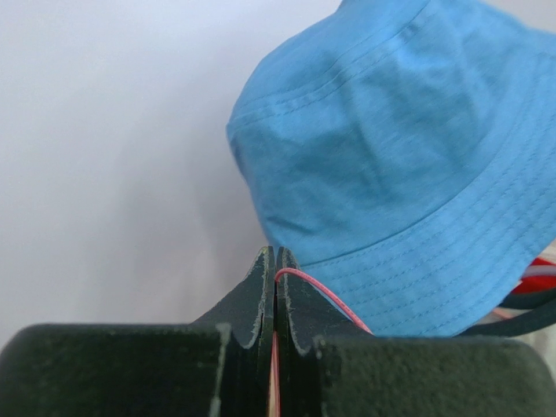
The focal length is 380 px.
1. The spot at (129, 236): more than 55 centimeters from the lens or not?
No
2. I want to know how far the spot at (207, 257) is from the camera. Give it in cm. Round it.
42 centimeters
3. Tell me how far it is between the spot at (309, 186) and the spot at (207, 257). Give it in cm. Round it.
27 centimeters
4. Depth of the spot at (130, 400) from the viewer in cm? Round it.
3 centimeters
5. How far away from the viewer does the spot at (337, 311) sit in cm? Round it.
9 centimeters
